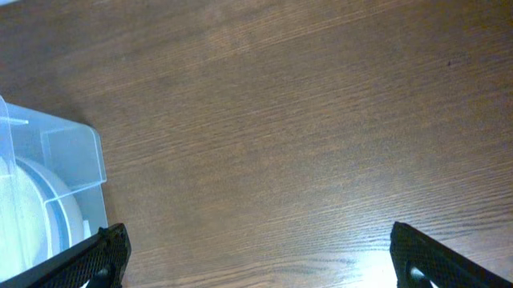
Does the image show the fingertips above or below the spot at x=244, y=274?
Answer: above
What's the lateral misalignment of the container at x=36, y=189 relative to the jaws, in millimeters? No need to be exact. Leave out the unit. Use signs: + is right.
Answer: -215
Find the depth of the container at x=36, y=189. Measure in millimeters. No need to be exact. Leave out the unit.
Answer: 253
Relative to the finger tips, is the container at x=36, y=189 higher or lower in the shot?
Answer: higher
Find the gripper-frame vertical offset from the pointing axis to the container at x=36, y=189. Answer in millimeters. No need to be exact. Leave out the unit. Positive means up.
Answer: -76
